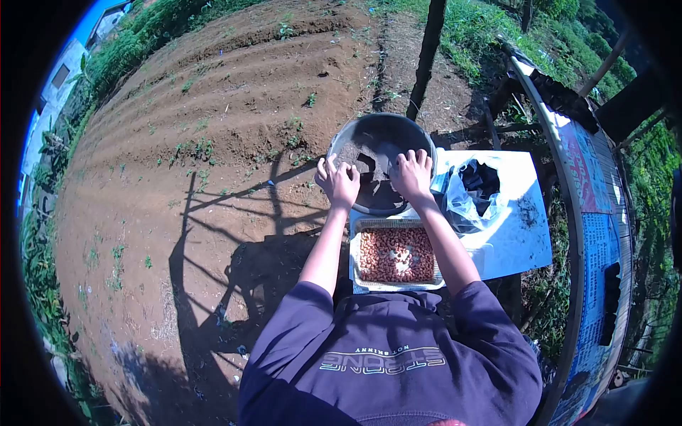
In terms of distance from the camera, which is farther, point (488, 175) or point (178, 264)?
point (178, 264)

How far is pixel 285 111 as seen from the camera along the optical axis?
1.51 meters

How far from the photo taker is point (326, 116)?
57.99 inches

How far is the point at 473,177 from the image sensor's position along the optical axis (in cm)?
61.0

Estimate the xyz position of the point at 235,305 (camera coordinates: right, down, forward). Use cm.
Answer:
(-76.5, 56.6, 118.4)

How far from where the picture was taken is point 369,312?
401mm

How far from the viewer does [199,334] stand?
1115 millimetres

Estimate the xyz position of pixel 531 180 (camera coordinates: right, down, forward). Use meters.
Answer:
(0.715, -0.150, 0.656)

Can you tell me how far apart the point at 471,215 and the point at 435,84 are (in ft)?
5.13

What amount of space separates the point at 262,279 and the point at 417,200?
109.7 centimetres

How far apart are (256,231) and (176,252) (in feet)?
2.46

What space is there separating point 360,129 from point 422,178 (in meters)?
0.28

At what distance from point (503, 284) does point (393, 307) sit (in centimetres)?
118.0

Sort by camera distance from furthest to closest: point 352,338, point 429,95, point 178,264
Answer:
point 429,95 → point 178,264 → point 352,338

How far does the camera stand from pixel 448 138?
1465 millimetres

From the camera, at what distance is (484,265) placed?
639 millimetres

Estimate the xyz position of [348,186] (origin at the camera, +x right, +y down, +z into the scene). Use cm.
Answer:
(-1.2, -7.4, 51.9)

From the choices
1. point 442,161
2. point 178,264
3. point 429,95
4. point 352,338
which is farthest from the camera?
point 429,95

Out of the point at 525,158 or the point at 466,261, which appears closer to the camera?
the point at 466,261

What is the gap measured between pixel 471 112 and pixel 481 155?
1.16 meters

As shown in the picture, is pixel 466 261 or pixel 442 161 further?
pixel 442 161

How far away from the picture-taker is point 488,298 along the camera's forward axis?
0.980ft

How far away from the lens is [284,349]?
0.24m
